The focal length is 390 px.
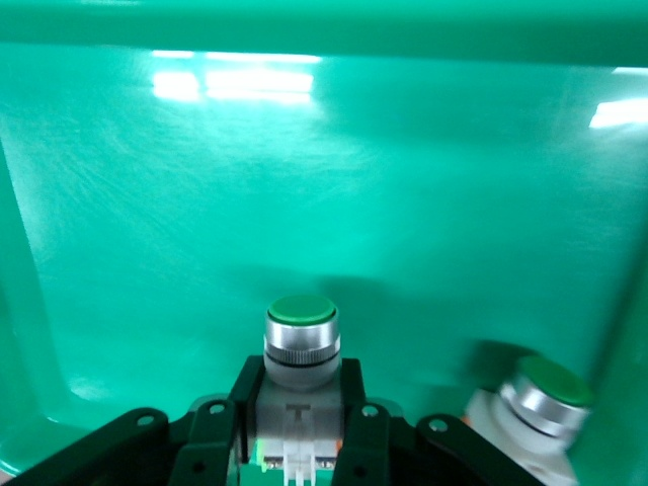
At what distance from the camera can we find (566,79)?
0.422ft

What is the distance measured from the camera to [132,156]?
0.546 feet

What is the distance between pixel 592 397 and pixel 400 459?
0.279 feet

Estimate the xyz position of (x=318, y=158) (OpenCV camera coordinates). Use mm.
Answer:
(-3, -35, 153)

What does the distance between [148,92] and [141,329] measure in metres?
0.117

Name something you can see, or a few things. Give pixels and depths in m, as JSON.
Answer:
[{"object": "green-capped button", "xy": [299, 344], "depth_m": 0.131}]

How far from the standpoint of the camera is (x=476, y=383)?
178mm

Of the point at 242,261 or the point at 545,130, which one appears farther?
the point at 242,261

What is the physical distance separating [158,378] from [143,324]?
34mm

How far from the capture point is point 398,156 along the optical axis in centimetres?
14.8

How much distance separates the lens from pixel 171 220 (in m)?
0.175

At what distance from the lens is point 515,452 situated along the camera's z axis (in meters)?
0.146

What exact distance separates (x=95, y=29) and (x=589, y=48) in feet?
0.552

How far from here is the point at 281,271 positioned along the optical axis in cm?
17.4

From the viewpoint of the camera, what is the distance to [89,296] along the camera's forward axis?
199 millimetres

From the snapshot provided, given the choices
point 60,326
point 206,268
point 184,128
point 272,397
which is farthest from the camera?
point 60,326

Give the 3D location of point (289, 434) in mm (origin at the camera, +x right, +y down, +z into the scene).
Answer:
(-13, 62, 129)

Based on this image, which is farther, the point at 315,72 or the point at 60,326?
the point at 60,326
